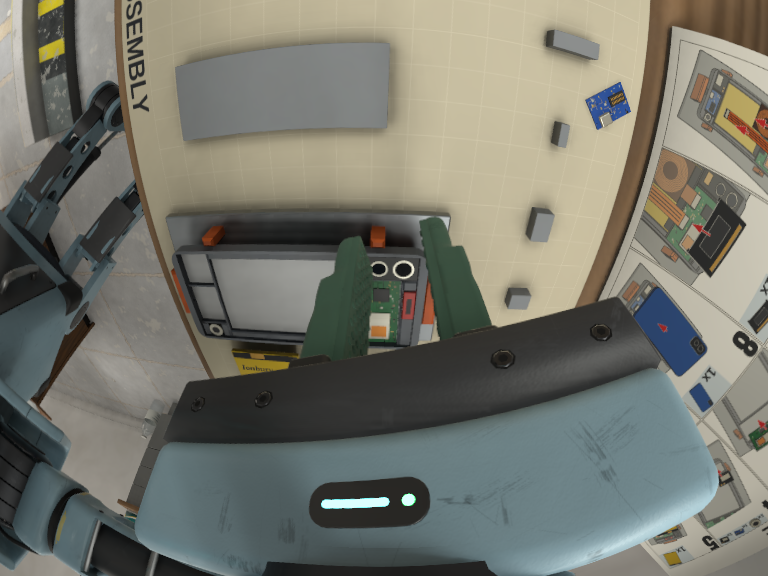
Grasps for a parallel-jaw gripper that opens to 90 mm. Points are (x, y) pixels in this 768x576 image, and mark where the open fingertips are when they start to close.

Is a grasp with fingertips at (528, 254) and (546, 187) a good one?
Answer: Yes

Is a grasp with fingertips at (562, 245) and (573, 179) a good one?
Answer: No

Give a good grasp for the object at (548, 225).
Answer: [[513, 220], [560, 224]]

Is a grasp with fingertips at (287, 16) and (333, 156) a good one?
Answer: Yes

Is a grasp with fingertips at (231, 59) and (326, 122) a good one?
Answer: No

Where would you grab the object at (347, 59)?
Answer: [[276, 30], [281, 147]]

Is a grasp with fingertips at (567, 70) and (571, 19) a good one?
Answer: Yes

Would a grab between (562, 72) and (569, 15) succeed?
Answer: Yes

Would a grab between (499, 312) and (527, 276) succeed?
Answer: Yes

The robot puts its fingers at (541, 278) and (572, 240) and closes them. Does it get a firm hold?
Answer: No

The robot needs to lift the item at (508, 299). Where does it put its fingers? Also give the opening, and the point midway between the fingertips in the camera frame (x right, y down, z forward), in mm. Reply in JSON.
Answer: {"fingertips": [[510, 314], [521, 276]], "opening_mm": 35, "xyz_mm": [97, 6, 231]}

